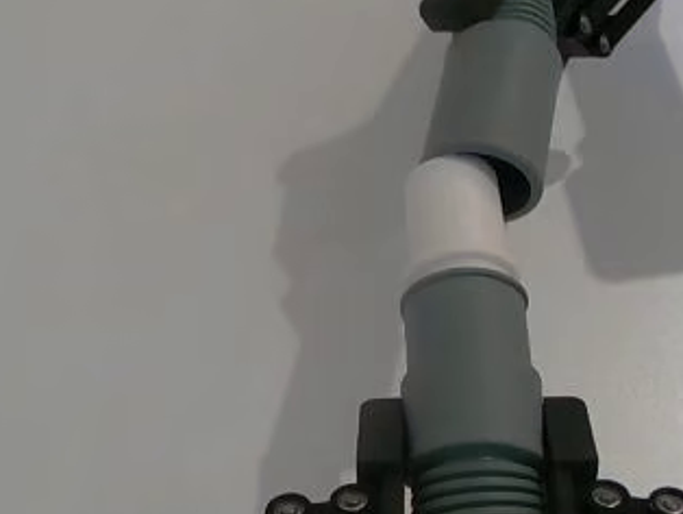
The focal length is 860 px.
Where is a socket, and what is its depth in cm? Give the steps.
Location: (503, 112)
Edges: (444, 63), (558, 91)
Span in pixels = √((558 - 444)² + (91 - 63)²) = 117 px
Physical span ≈ 2.9 cm
Distance = focal length × physical span / span in pixels = 860 × 2.9 / 117 = 21.3 cm
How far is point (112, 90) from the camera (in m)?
0.314
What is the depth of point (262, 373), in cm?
26.1
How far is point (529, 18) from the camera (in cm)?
20.9
